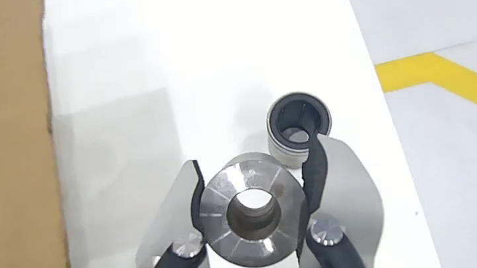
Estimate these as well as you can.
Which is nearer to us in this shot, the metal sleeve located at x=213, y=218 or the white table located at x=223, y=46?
the metal sleeve
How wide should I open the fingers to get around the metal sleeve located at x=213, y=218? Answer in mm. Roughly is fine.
35 millimeters
